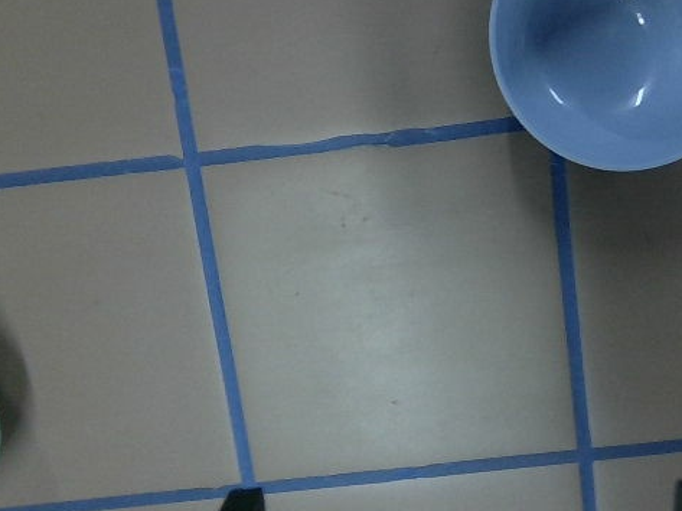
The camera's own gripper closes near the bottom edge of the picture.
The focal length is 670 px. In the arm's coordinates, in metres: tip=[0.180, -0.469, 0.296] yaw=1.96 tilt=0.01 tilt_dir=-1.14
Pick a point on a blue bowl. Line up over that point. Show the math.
Blue bowl: pixel (629, 22)
Spot straight below the gripper: (439, 293)
Gap right in the picture ≈ 0.122 m
Gap up in the picture ≈ 0.173 m
Picture right, in the arm's axes = (cos(yaw), sin(yaw)) = (cos(1.96), sin(1.96)) = (-0.379, 0.925)
Picture up, in the arm's axes = (-sin(yaw), cos(yaw)) = (-0.925, -0.379)
Move = gap right · picture right + gap up · picture up = 0.122 · (-0.379, 0.925) + 0.173 · (-0.925, -0.379) = (-0.206, 0.047) m
Target = tip + move = (0.180, -0.469) + (-0.206, 0.047) = (-0.026, -0.422) m
Distance to move = √((-0.206)² + 0.047²) = 0.211 m
Lined up before the move (within 0.02 m)? 0.211 ≥ 0.02, so no
